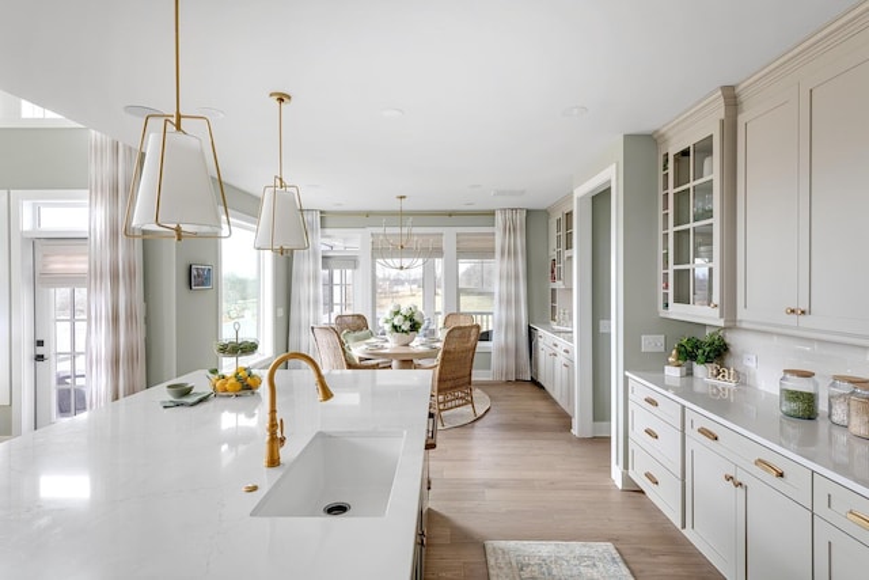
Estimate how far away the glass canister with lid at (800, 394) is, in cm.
200.8
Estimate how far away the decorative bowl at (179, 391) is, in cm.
219.3
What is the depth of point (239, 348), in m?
2.430
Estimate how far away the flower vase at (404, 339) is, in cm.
488.7
